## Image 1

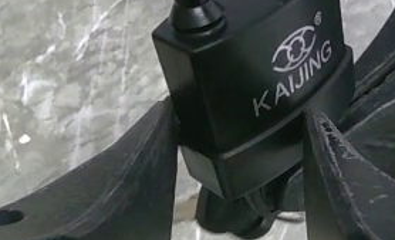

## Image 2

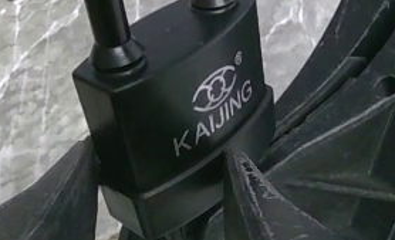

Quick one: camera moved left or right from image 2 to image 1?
left
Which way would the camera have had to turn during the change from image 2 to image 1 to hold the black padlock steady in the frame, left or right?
right
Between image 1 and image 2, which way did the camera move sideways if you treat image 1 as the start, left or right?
right
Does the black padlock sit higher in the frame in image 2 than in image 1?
no
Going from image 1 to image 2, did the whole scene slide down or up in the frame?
down
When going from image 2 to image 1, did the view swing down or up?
down
